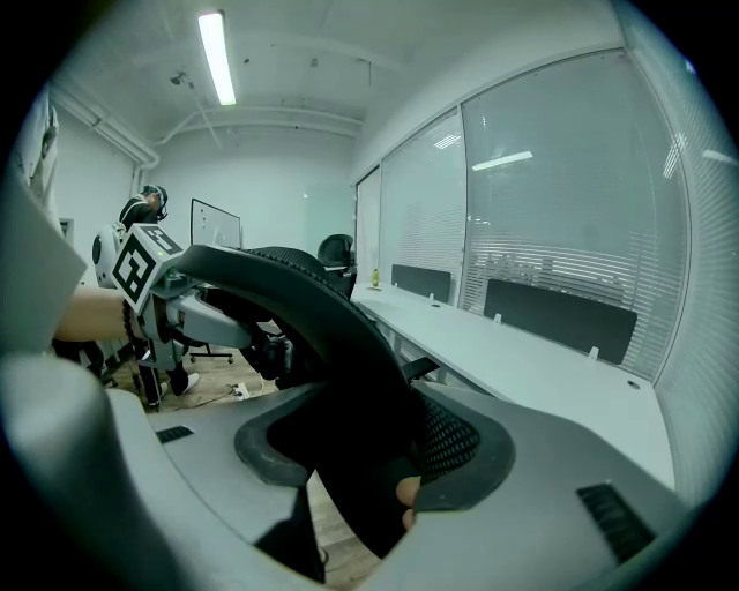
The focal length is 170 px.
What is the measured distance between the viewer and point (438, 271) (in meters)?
1.337

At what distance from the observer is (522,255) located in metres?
0.772

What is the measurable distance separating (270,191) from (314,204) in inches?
31.49

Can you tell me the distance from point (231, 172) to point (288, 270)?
3.716 metres

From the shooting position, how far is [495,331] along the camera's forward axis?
801mm

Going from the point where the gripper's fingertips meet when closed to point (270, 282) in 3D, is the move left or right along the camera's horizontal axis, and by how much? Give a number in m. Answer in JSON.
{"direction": "left", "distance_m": 0.033}

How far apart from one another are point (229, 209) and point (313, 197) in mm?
1464

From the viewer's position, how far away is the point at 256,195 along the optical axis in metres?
2.380

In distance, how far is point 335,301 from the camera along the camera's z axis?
7.0 cm

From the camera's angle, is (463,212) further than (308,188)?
No

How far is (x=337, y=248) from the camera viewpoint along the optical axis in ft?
3.130

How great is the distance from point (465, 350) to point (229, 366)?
6.987 ft

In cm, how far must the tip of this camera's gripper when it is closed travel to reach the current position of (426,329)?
80.2

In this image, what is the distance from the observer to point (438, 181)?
124.9 cm

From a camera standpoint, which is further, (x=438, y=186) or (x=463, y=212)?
(x=438, y=186)

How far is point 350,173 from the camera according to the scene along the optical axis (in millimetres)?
2859

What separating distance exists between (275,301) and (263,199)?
3.384m

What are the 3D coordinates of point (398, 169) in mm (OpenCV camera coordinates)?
(301, -1403, 1679)

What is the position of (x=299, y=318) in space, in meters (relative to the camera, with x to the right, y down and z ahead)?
(-0.030, 0.009, 0.068)

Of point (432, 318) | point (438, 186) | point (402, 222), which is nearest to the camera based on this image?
point (432, 318)

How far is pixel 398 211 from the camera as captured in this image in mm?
1785

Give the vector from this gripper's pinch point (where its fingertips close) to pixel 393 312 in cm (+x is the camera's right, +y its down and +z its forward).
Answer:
(14.4, 5.8, 100.2)

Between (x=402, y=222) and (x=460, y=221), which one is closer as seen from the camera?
(x=460, y=221)

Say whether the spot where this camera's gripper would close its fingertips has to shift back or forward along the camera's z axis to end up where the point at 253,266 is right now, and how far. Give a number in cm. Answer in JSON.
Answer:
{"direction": "back", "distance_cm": 4.6}

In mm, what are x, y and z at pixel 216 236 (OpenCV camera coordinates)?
(-1925, -733, 1675)

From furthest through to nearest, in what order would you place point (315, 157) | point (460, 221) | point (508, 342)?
point (315, 157) > point (460, 221) > point (508, 342)
